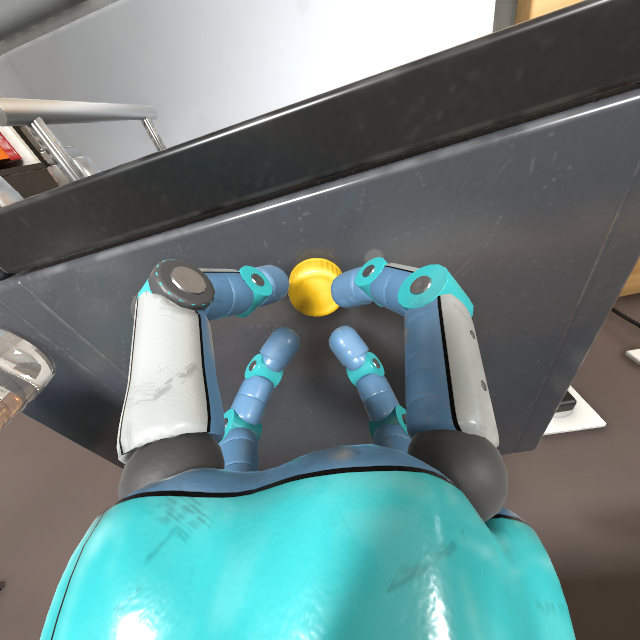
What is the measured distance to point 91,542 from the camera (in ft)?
0.108

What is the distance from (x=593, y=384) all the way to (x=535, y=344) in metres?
0.332

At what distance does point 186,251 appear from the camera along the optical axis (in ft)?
0.444

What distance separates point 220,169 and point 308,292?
0.224ft

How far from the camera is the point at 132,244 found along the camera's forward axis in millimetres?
134

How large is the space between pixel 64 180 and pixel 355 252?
0.988 ft

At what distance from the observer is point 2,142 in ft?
3.017

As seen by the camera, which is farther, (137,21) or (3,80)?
(3,80)

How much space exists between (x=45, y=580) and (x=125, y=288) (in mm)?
543

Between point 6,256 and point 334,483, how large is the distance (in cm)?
20.5

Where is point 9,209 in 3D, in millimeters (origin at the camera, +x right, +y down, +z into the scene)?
(-147, -52, 123)

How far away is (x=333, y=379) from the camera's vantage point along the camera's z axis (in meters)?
0.204

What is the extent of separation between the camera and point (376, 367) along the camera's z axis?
124mm

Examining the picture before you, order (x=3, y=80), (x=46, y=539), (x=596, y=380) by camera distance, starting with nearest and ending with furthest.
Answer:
(x=3, y=80) < (x=596, y=380) < (x=46, y=539)

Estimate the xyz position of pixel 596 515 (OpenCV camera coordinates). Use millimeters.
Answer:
(302, 214, 284)

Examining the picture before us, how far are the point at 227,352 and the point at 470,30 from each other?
409 mm

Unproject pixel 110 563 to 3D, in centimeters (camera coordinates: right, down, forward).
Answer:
(-2.3, 2.7, 2.9)

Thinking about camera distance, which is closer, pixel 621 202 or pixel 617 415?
pixel 621 202

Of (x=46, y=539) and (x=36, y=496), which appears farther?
(x=36, y=496)

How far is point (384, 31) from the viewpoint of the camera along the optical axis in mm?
274

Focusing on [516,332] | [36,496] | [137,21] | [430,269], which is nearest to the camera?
[430,269]

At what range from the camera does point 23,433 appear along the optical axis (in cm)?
64.4

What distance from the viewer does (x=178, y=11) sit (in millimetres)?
262
